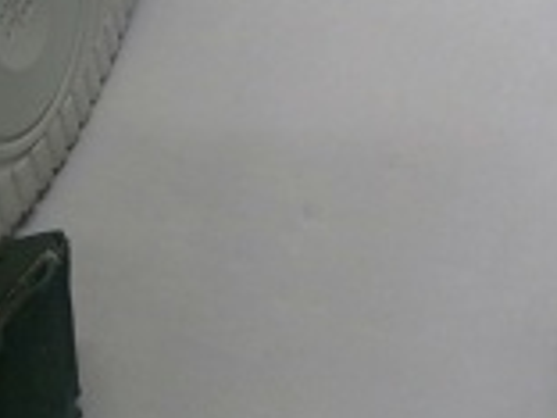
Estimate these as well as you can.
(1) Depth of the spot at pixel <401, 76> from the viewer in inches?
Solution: ~5.6in
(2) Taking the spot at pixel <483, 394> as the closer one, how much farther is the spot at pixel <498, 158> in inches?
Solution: ~1.0in
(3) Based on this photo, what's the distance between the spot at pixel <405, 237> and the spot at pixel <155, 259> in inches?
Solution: ~1.5in
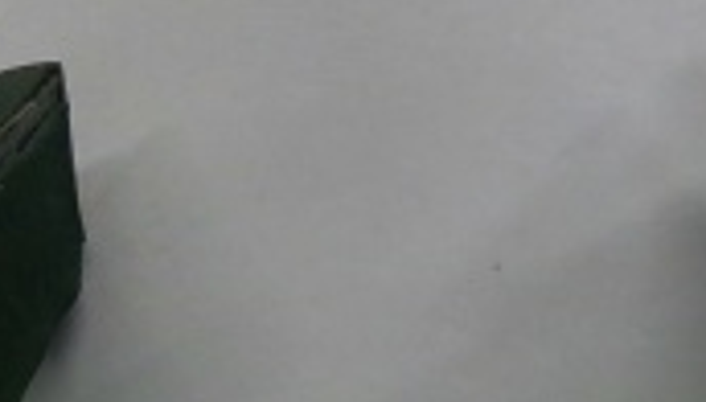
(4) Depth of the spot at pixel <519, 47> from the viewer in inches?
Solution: ~4.6in
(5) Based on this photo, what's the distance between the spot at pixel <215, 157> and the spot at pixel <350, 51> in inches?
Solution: ~0.9in
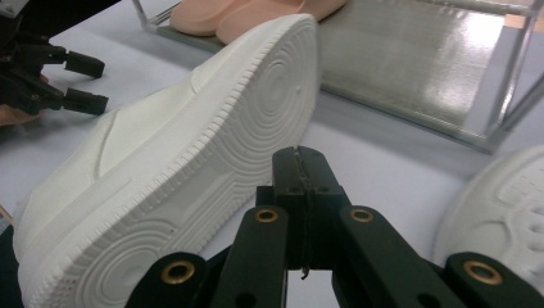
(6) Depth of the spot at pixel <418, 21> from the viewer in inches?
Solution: ~14.9in
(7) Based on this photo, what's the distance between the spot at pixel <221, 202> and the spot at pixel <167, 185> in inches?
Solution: ~2.2in
